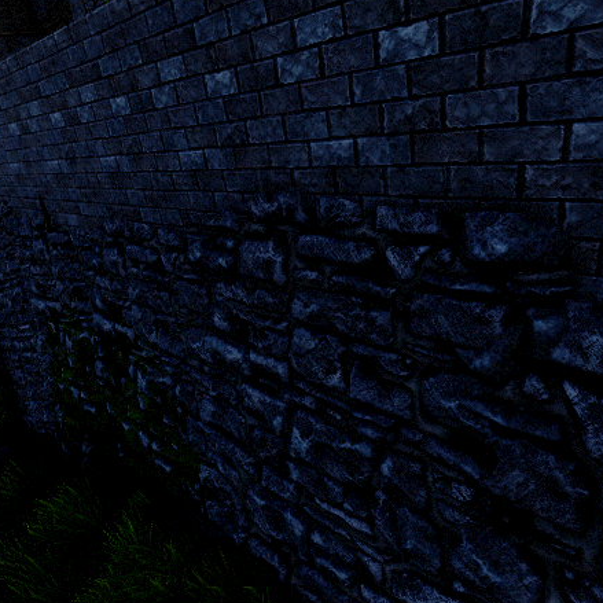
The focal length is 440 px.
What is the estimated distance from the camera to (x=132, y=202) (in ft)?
15.4

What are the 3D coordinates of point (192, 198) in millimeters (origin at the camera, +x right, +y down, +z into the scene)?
(-1028, -975, 3997)

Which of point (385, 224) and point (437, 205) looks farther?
point (385, 224)

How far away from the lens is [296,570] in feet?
14.3

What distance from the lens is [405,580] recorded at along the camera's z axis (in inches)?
139

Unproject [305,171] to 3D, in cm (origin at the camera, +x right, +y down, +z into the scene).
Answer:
(2, -94, 307)

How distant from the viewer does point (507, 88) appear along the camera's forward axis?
2.14 m

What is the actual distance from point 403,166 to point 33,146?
546cm

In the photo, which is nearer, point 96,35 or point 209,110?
point 209,110

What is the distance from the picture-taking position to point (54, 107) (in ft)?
16.0

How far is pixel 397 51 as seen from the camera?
235 centimetres

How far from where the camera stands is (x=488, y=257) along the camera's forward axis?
244 centimetres

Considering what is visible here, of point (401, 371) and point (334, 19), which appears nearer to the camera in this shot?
point (334, 19)

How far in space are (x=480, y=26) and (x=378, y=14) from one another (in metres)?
0.55

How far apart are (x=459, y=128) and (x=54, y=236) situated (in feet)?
19.9

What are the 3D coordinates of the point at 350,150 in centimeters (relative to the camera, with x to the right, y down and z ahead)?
(31, -98, 279)

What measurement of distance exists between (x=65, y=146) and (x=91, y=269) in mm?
1692

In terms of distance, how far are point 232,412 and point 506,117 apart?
11.5 ft

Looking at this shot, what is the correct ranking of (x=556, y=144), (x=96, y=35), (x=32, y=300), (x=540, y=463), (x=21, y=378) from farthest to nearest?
(x=21, y=378) > (x=32, y=300) > (x=96, y=35) > (x=540, y=463) > (x=556, y=144)

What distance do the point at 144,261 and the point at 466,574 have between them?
3.97 metres

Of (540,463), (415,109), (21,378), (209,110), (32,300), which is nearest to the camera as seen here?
(415,109)

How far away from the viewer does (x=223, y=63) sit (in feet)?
10.1

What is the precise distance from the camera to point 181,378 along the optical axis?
504 cm
